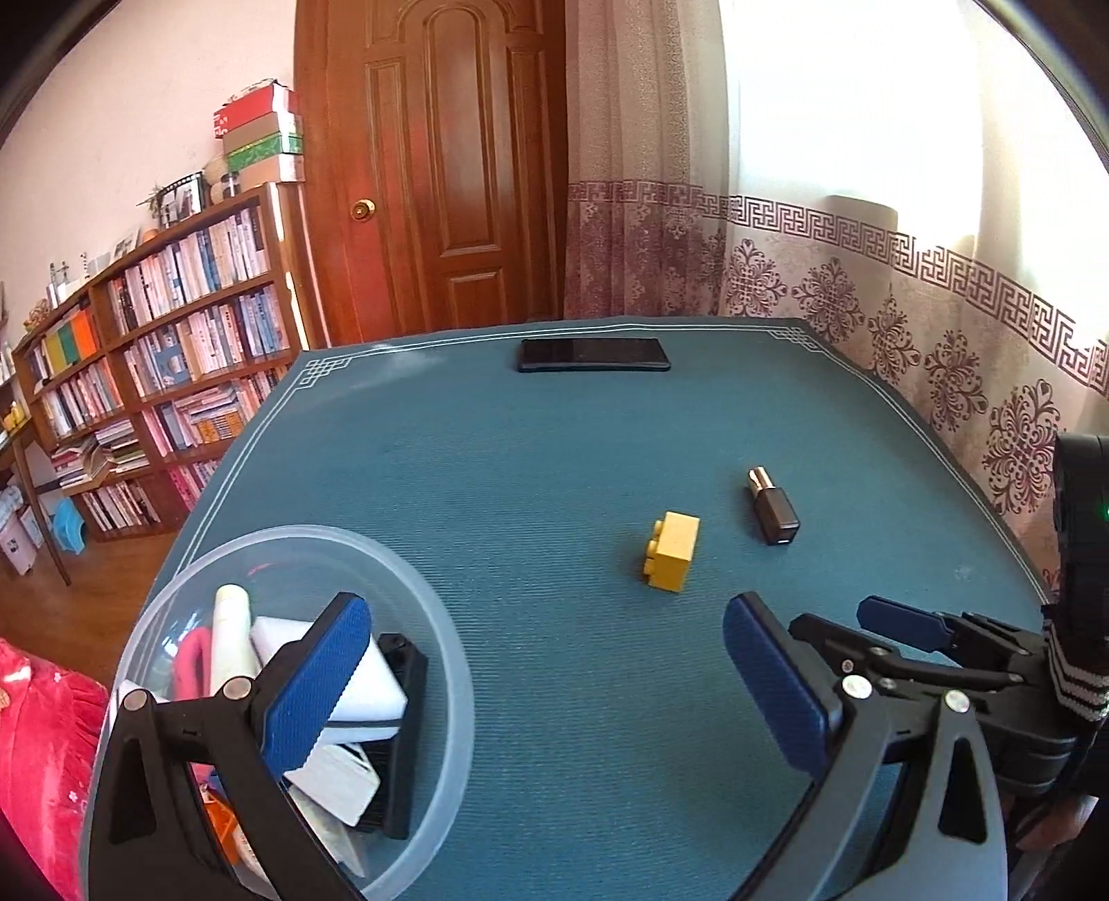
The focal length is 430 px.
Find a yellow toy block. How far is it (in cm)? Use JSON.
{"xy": [671, 543], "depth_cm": 21.6}
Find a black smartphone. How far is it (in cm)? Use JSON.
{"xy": [540, 355], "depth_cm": 45.4}
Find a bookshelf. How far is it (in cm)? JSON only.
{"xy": [202, 317], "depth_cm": 92.5}
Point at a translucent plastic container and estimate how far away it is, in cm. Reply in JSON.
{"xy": [290, 570], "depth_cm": 21.9}
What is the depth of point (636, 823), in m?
0.13
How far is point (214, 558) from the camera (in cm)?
20.3
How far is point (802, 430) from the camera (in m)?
0.34
